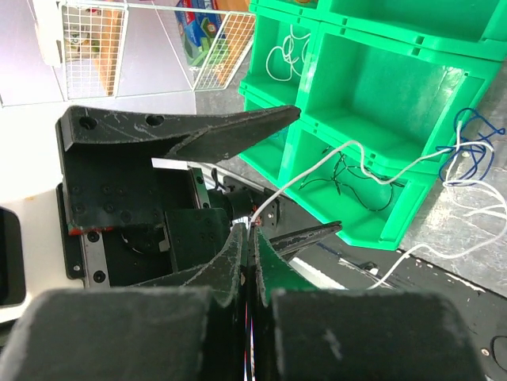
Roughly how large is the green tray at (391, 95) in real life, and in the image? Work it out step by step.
True span ≈ 18.1 cm
Edge pixels: (299, 85), (452, 120)
Apparent span = √((452 - 299)² + (120 - 85)²) = 157 px
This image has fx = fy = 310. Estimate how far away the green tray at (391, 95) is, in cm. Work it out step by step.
Depth = focal length × true span / apparent span = 310 × 18.1 / 157 = 35.7 cm
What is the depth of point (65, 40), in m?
0.44
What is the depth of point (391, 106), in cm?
39.5
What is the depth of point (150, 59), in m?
0.77
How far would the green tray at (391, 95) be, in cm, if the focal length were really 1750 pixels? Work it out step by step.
Depth = focal length × true span / apparent span = 1750 × 18.1 / 157 = 201.8 cm
